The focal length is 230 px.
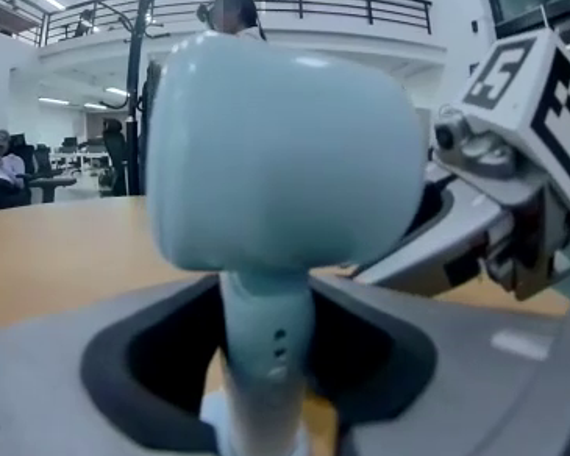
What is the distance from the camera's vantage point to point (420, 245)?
0.124 meters

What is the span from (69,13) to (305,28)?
167.39 inches

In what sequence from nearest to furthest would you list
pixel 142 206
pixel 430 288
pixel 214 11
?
1. pixel 430 288
2. pixel 142 206
3. pixel 214 11

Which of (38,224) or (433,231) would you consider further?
(38,224)

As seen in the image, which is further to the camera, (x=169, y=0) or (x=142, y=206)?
(x=169, y=0)

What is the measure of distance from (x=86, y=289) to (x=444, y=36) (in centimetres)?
490.2

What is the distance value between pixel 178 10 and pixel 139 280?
13.432 feet

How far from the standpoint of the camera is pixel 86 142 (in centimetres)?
417.4

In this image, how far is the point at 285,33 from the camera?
2.452 meters

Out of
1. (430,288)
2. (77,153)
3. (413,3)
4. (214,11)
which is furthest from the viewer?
(77,153)

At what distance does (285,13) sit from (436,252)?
3.949m

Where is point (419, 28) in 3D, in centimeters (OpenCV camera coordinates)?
(248.1, -314.2, 287.4)

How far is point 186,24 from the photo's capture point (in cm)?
213.5

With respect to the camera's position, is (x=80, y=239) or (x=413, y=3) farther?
(x=413, y=3)

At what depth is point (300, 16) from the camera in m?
2.593

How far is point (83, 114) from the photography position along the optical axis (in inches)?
164.61

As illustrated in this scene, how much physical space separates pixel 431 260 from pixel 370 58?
4.059 metres

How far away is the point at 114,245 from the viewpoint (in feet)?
0.973

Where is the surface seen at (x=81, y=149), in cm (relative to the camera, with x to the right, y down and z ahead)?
(-494.3, -166.0, 422.2)

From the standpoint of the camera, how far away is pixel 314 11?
2582 millimetres

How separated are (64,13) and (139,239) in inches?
208.70

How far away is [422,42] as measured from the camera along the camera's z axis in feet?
8.938

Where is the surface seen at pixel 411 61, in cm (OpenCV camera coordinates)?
(218.1, -250.9, 302.3)
